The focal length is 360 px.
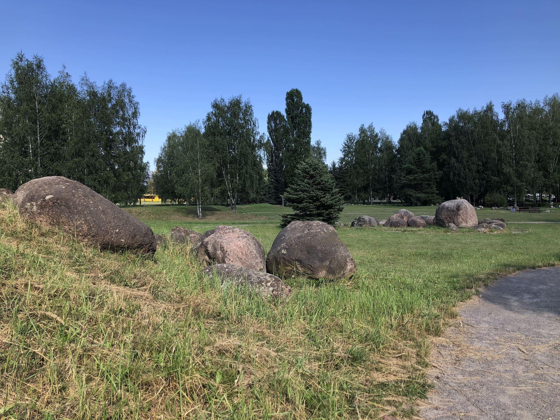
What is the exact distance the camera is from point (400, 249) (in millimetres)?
13164

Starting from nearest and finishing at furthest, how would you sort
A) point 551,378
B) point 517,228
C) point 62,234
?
point 551,378, point 62,234, point 517,228

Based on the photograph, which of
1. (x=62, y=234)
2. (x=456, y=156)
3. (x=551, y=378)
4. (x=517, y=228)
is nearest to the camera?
(x=551, y=378)

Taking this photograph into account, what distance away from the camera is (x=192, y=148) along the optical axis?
3556 cm

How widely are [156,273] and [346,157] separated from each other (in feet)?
215

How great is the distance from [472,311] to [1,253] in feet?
23.0

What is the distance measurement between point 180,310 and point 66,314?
1.25m

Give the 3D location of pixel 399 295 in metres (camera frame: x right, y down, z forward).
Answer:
(2.14, 1.53, 6.47)

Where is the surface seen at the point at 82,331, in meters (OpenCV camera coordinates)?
(-1.92, 1.19, 3.53)

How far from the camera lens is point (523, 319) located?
18.8 feet

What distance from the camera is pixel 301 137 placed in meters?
45.6

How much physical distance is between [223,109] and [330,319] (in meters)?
34.7

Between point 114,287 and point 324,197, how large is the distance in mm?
15664

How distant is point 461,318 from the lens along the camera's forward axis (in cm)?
581

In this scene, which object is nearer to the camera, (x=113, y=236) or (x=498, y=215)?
(x=113, y=236)

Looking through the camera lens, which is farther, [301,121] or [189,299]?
[301,121]

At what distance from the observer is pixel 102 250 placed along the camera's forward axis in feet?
21.3

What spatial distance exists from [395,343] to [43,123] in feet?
105

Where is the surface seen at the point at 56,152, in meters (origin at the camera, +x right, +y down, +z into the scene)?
(-17.92, -4.57, 28.95)

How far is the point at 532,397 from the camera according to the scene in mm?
3471

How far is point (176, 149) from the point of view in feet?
177

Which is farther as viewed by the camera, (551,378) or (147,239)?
(147,239)

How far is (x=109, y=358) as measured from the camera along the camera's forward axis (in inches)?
127
